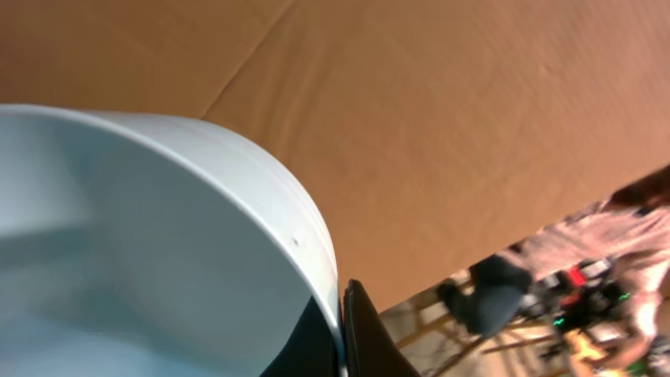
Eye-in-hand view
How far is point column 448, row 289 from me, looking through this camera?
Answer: 58 in.
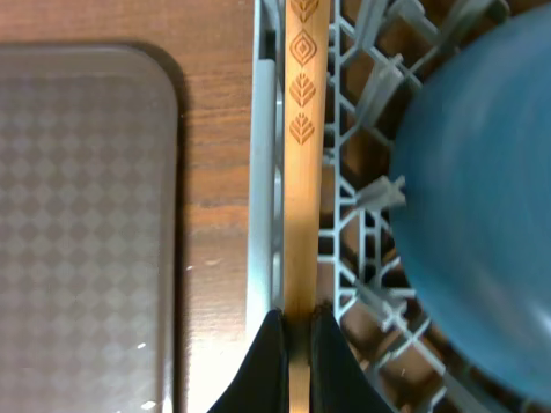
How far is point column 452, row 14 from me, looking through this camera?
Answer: 9 in.
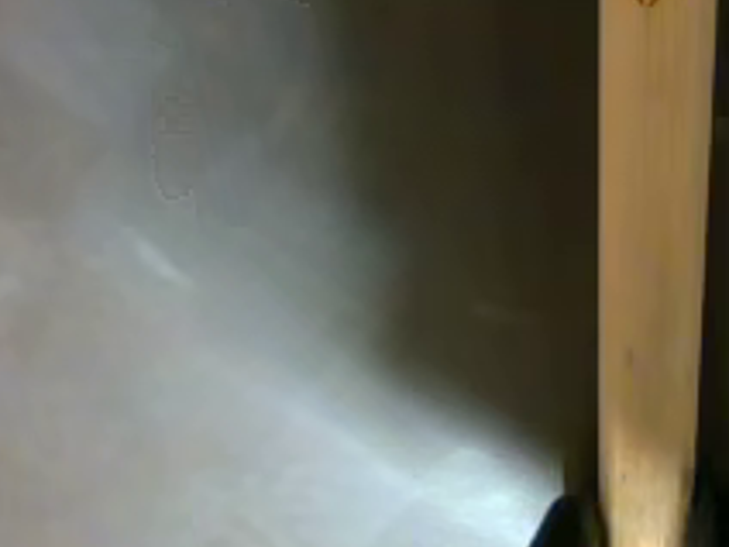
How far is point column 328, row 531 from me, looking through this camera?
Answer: 4 in.
